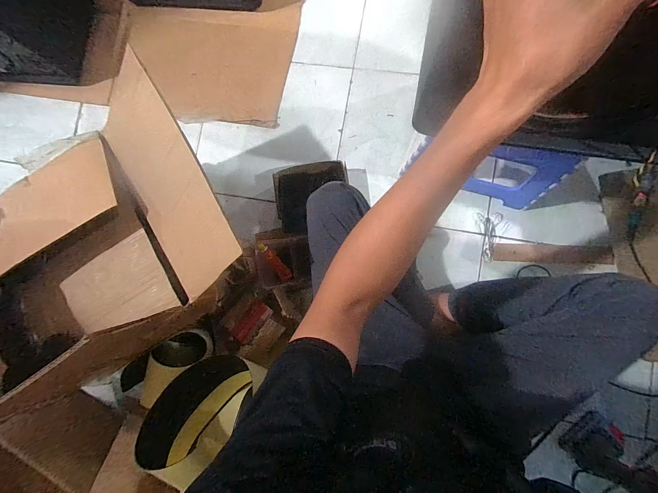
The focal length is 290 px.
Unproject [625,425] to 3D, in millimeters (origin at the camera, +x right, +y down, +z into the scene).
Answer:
(692, 418, 677)

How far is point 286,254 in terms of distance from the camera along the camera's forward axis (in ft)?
2.296

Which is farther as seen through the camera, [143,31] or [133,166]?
[143,31]

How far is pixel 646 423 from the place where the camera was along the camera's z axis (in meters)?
0.661

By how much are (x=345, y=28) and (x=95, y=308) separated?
0.924 metres

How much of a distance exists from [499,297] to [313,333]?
0.477m

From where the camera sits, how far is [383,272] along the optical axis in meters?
0.283

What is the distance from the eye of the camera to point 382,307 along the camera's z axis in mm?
523

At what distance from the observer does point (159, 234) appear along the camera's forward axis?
56.6 centimetres

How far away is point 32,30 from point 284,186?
81.7 centimetres

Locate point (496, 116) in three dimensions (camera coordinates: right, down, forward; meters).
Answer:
(0.111, -0.086, 0.192)

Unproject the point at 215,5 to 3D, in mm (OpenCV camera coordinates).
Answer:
(-338, -716, 860)

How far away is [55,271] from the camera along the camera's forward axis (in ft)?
1.887

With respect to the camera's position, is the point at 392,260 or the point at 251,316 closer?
the point at 392,260

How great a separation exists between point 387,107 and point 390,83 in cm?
6.3

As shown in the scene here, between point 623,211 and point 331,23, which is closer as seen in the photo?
point 623,211

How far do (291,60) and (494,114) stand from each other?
2.582 ft

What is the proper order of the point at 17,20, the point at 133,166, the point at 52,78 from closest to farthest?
the point at 133,166 < the point at 17,20 < the point at 52,78

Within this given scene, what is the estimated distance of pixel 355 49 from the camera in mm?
796

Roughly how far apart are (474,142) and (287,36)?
83.0 cm

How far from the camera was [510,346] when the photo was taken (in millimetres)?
530

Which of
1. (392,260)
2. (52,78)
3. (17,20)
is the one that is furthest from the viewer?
(52,78)

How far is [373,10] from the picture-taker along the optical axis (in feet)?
2.593
